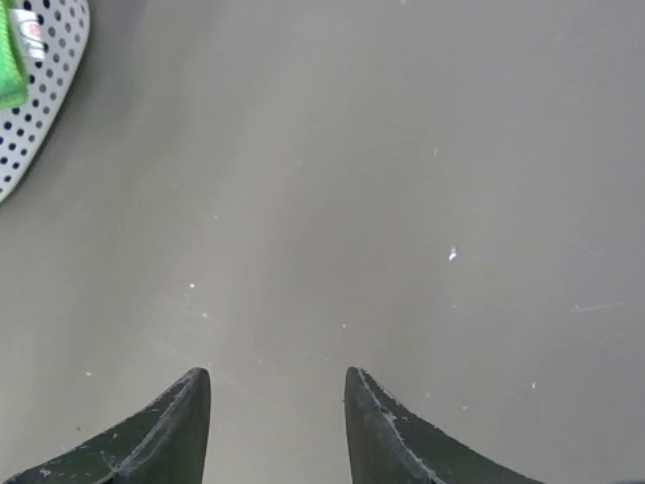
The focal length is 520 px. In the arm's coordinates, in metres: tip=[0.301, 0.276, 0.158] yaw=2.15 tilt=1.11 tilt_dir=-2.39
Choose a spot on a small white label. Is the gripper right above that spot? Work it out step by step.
Small white label: at (25, 19)
Spot straight below the gripper: (365, 399)
Gap right in the image ≈ -0.179 m
Gap up in the image ≈ 0.219 m
Image right, in the arm's axes = (cos(yaw), sin(yaw)) = (cos(2.15), sin(2.15)) = (-0.547, 0.837)
Image up, in the arm's axes = (-sin(yaw), cos(yaw)) = (-0.837, -0.547)
Move = gap right × image right + gap up × image up = -0.179 × (-0.547, 0.837) + 0.219 × (-0.837, -0.547) = (-0.085, -0.270) m
New position = tip + move = (0.301, 0.276) + (-0.085, -0.270) = (0.216, 0.006) m
Distance to move = √((-0.085)² + (-0.270)²) = 0.283 m
Lined up (within 0.02 m)? 0.283 ≥ 0.02, so no
